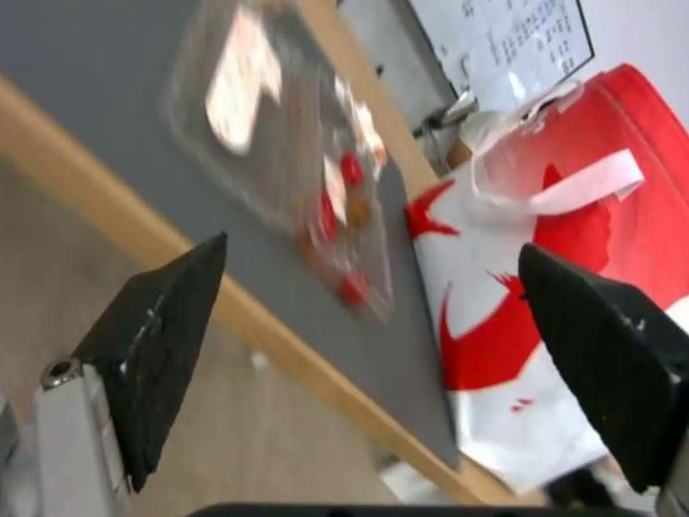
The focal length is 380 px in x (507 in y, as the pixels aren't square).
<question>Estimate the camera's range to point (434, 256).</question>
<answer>49.1 cm.</answer>
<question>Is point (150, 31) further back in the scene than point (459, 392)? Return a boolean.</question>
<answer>False</answer>
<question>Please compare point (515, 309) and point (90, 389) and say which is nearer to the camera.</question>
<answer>Point (90, 389).</answer>
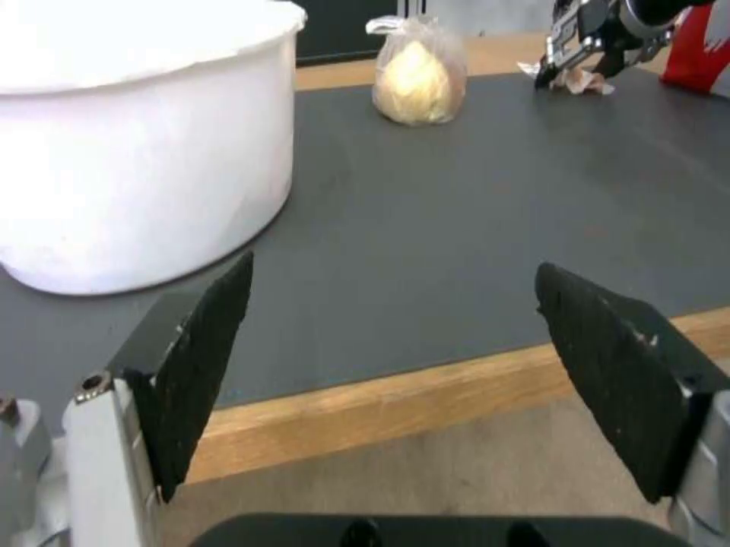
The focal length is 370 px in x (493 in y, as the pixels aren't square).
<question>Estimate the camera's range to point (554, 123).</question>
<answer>36.4 cm.</answer>
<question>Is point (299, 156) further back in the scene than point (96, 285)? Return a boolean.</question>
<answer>True</answer>
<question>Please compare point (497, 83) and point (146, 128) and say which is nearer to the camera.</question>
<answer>Point (146, 128).</answer>
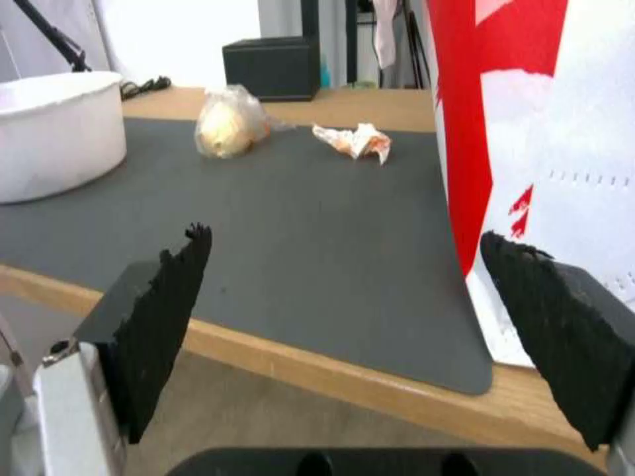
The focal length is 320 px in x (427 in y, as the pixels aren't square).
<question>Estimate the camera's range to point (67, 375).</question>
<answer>6.5 cm.</answer>
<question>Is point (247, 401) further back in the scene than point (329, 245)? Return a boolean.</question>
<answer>True</answer>
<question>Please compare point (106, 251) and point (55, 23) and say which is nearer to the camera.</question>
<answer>Point (106, 251).</answer>
